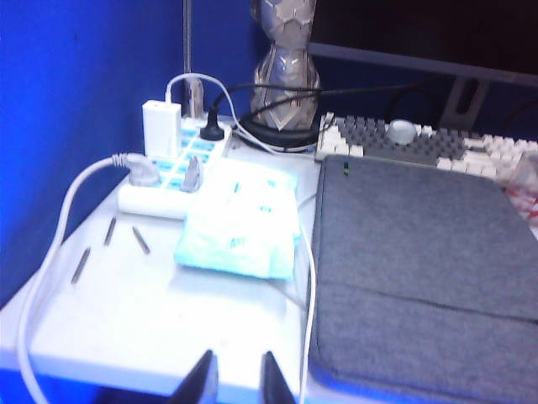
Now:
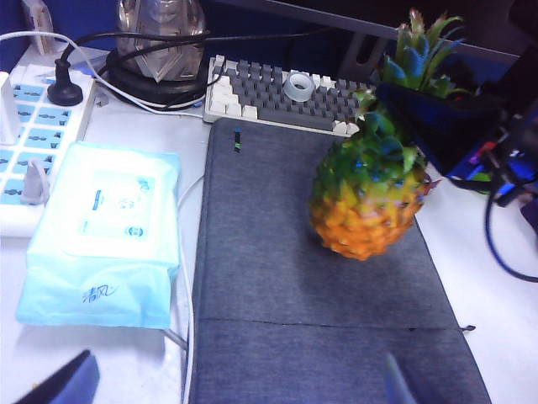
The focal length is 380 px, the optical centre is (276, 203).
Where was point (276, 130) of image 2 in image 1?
[380, 162]
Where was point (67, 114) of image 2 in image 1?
[213, 145]
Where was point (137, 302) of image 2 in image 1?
[267, 256]
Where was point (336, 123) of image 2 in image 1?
[440, 159]
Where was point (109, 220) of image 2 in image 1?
[246, 200]
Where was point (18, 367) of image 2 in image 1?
[169, 299]
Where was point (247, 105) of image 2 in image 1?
[354, 145]
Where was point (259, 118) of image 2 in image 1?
[364, 154]
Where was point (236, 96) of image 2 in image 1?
[344, 139]
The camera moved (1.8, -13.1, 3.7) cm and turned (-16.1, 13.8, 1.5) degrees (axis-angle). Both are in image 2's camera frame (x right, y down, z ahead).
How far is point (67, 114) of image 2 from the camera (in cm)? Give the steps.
Same point in image 1: (213, 145)
Lens distortion: small
Corrected for the turn = (213, 145) rotated by (16.1, -13.8, -1.5) degrees = (98, 21)
Shift in y = 21 - 114 = -93 px
Pixels from centre = 21 - 203 = -182 px
Depth = (focal length * move down - pixels from centre * move ahead) / shift = (380 * (-13.1) - (-182) * 3.7) / (-93) = (-4978 - (-673.4)) / (-93) = -4304.6 / (-93) = 46.3 cm
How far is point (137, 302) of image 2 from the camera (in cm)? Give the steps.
Same point in image 1: (267, 256)
Lens distortion: small
Corrected for the turn = (267, 256) rotated by (16.1, -13.8, -1.5) degrees = (172, 149)
Shift in y = 149 - 302 = -153 px
Pixels from centre = 149 - 203 = -54 px
Depth = (focal length * move down - pixels from centre * move ahead) / shift = (380 * (-13.1) - (-54) * 3.7) / (-153) = (-4978 - (-199.8)) / (-153) = -4778.2 / (-153) = 31.2 cm
